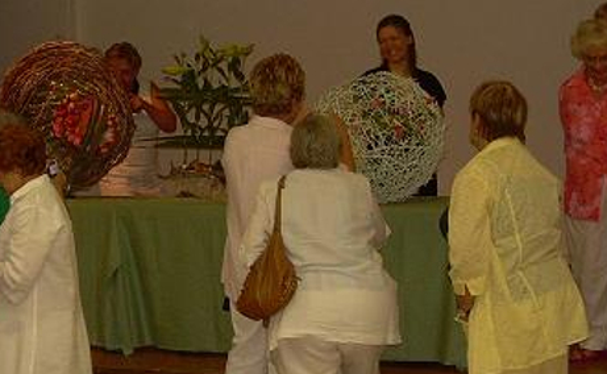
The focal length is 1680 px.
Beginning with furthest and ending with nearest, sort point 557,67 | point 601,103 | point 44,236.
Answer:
point 557,67 > point 601,103 > point 44,236

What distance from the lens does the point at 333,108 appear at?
636cm

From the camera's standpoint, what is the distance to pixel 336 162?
5.07 metres

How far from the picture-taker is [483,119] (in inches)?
197

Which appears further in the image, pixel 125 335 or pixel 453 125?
pixel 453 125

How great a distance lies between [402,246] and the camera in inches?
249

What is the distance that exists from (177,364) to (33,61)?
51.8 inches

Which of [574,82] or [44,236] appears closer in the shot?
[44,236]

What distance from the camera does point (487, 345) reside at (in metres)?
4.97

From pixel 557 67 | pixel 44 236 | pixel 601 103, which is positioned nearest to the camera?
pixel 44 236

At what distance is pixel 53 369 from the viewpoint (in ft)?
16.5

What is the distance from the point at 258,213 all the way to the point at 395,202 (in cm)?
152

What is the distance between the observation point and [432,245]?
6.31 meters

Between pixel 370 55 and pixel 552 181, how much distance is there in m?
5.01

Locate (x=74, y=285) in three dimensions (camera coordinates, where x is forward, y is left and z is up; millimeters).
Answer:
(5113, 698, -299)

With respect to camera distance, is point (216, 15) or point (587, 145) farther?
point (216, 15)

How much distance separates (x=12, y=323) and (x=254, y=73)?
116 cm

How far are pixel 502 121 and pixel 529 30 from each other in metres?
4.69

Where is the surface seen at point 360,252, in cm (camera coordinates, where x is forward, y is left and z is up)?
(502, -17, -19)

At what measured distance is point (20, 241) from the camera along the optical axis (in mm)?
4935

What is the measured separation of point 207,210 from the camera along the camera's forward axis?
21.6 feet

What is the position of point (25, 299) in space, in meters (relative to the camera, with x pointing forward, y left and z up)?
(5.01, 0.83, -0.34)

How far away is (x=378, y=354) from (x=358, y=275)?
11.4 inches
